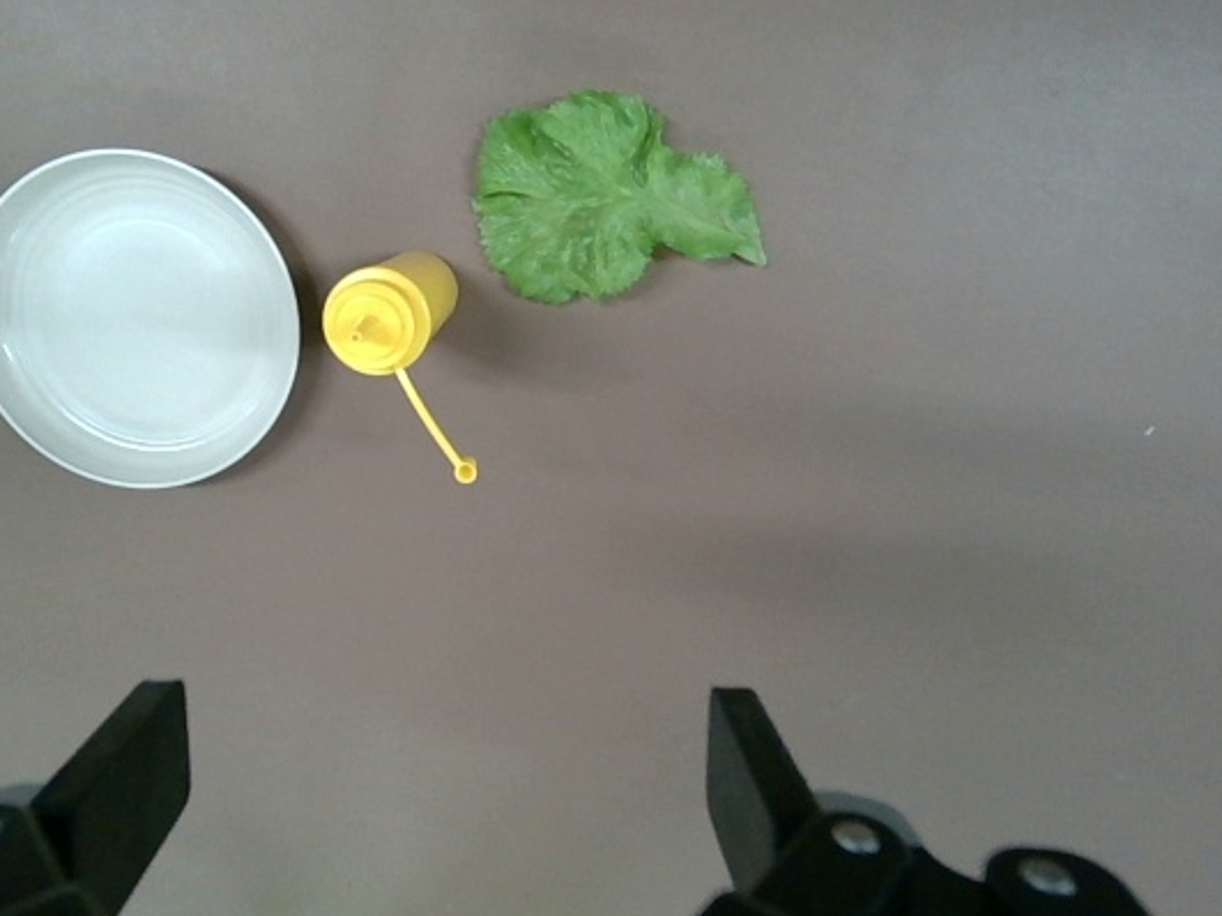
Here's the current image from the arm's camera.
Prompt: Horizontal position check: is the green lettuce leaf right or left of the yellow squeeze bottle in the image?
(A) right
(B) left
Response: (A) right

Prompt: Is the green lettuce leaf narrow enough to fit between fingers that open to 70 millimetres?
(A) No
(B) Yes
Response: (A) No

Prompt: where is the green lettuce leaf located at (606,199) relative to the beige plate located at (130,316) in camera left/right, up/down, forward/back terms?
(A) right by 281 millimetres, up by 63 millimetres, back by 35 millimetres
(B) right by 281 millimetres, down by 63 millimetres, back by 35 millimetres
(C) left by 281 millimetres, down by 63 millimetres, back by 35 millimetres
(D) left by 281 millimetres, up by 63 millimetres, back by 35 millimetres
Response: (A) right by 281 millimetres, up by 63 millimetres, back by 35 millimetres

